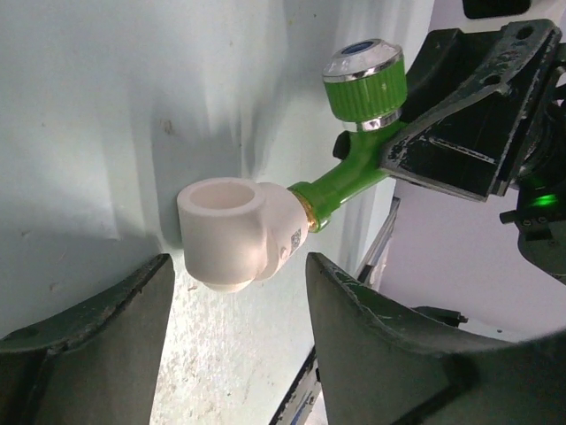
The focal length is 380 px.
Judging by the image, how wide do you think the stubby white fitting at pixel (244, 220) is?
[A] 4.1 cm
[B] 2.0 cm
A
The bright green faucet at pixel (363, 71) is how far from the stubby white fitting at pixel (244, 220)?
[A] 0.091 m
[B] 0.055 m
A
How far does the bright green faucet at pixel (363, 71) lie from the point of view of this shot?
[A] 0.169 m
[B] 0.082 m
A
